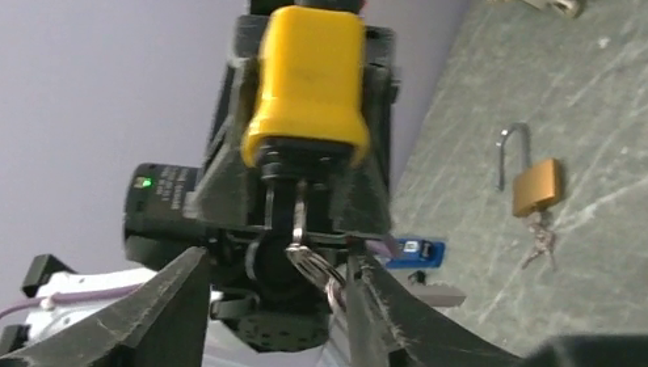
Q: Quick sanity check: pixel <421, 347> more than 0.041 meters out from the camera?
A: Yes.
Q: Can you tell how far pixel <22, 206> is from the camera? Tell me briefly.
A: Roughly 0.796 meters.
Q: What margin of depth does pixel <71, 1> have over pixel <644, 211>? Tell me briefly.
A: Close to 0.296 meters.
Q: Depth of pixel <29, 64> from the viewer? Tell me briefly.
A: About 0.770 meters from the camera.
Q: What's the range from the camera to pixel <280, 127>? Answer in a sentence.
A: The camera is 0.130 meters from pixel <280, 127>.
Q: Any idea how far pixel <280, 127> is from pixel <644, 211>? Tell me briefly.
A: roughly 0.439 meters
